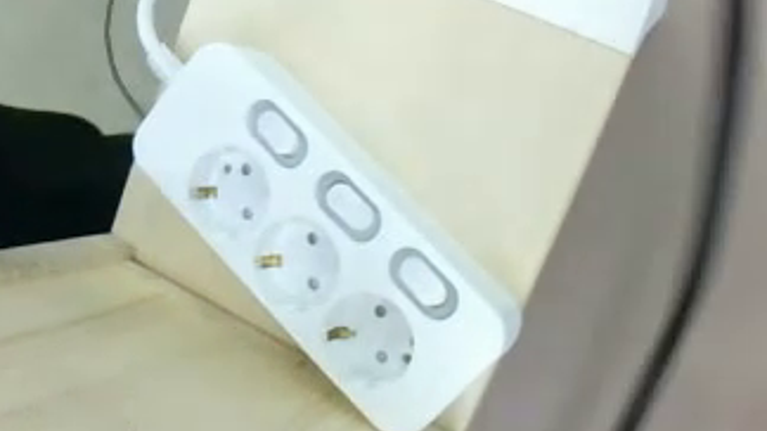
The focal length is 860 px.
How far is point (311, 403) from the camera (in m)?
0.342
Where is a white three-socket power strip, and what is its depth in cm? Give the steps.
Location: (330, 240)
Opposite edges: (165, 82), (468, 385)
Span in the image = sqrt((468 - 165)^2 + (385 - 82)^2) = 429 px
Actual span ≈ 18.1 cm
Distance from the camera = focal length * actual span / span in the image = 860 * 18.1 / 429 = 36.3 cm
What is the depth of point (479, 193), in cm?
35.7
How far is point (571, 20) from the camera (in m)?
0.337
